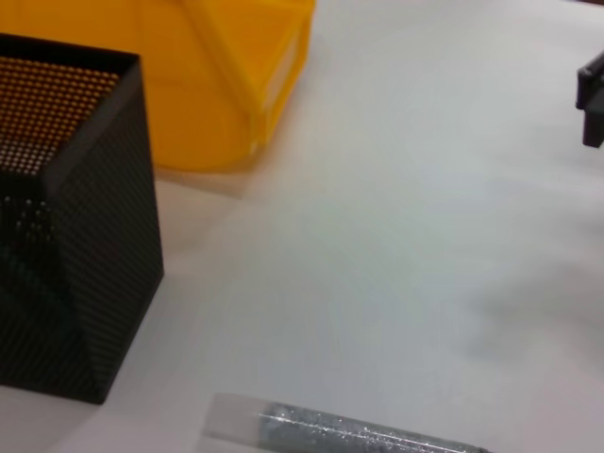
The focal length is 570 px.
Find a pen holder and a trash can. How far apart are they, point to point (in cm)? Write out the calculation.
Pen holder: pixel (66, 217), depth ≈ 16.3 cm
Trash can: pixel (190, 76), depth ≈ 27.7 cm
Gap across the image ≈ 7.1 cm
Depth gap = 27.7 - 16.3 = 11.4 cm
Total distance = sqrt(gap across the image^2 + depth gap^2) = sqrt(7.1^2 + 11.4^2) = 13.4 cm
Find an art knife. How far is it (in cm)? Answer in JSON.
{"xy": [359, 435], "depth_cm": 20.7}
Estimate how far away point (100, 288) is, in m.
0.196
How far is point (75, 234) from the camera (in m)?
0.170
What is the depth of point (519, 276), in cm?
28.8
